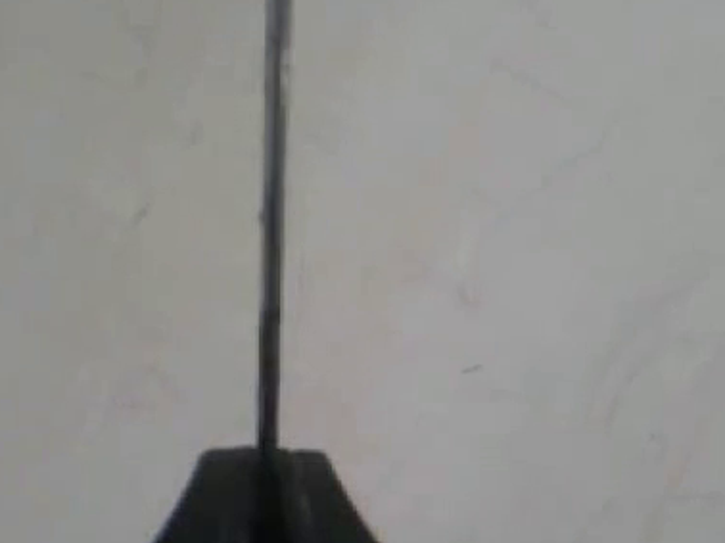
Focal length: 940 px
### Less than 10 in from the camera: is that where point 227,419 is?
yep

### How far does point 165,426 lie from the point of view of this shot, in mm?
212 mm

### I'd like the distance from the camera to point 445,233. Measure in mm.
216 mm

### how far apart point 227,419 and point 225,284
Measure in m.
0.031 m

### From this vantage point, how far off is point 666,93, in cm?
21.9 cm

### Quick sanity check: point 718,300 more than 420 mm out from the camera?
nope

